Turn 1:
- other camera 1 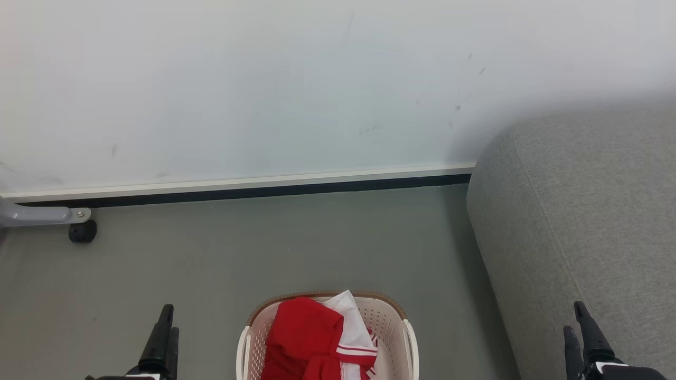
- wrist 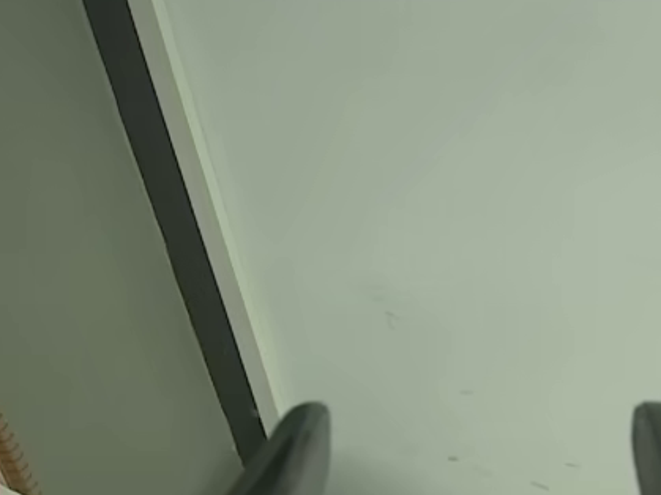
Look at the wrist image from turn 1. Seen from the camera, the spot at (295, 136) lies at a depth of 67.5 centimeters.
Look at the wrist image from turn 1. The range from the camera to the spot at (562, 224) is 63.6 centimeters.
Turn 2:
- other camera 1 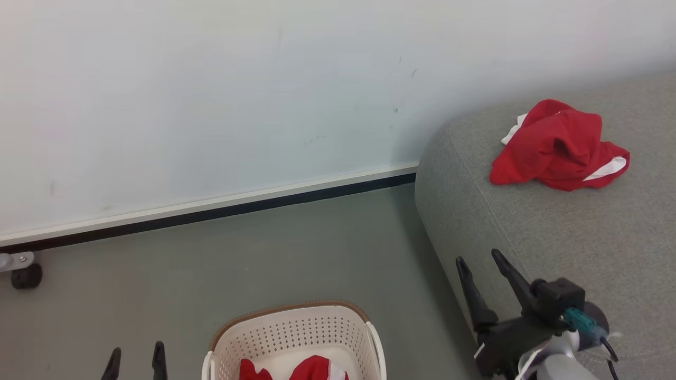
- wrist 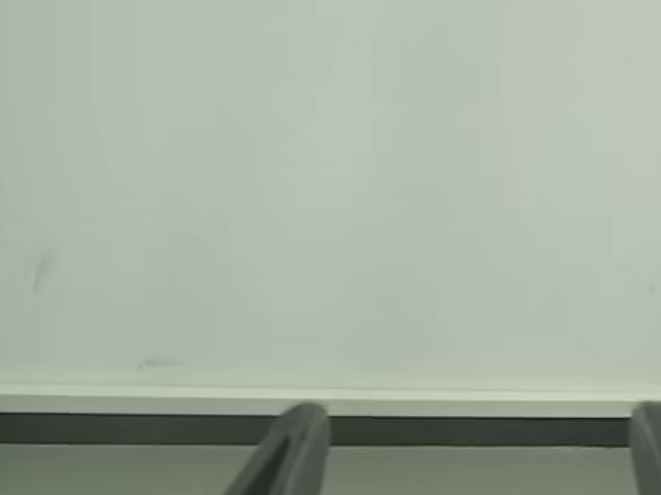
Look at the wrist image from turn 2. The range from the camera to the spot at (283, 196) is 67.6 centimeters.
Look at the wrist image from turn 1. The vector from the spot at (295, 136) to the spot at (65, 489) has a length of 35.4 centimeters.
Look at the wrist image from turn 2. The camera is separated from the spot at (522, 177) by 65.7 centimeters.
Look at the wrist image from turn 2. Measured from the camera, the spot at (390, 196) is 67.1 centimeters away.
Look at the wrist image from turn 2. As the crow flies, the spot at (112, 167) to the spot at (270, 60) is 15.6 centimeters.
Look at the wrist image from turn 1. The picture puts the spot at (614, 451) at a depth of 70.6 centimeters.
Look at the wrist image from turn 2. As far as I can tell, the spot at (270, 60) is 63.2 centimeters from the camera.
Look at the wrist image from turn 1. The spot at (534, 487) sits 74.9 centimeters from the camera.
